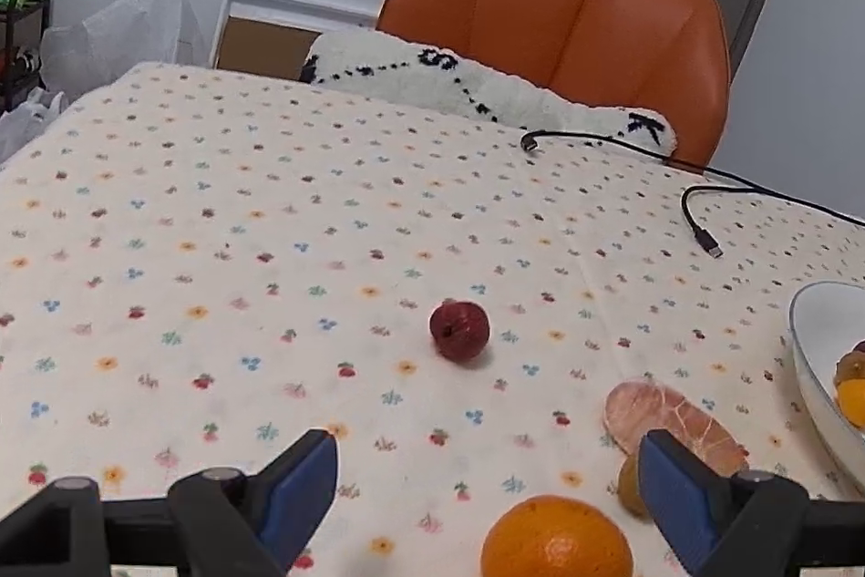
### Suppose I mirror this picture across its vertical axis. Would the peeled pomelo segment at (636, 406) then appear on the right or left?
left

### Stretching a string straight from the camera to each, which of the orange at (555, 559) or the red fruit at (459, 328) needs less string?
the orange

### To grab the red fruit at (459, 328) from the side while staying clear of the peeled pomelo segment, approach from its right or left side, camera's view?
left

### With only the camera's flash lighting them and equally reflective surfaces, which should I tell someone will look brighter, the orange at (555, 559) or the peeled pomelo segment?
the orange

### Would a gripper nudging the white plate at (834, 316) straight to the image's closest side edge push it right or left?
right

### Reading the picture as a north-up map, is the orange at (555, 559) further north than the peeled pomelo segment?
no

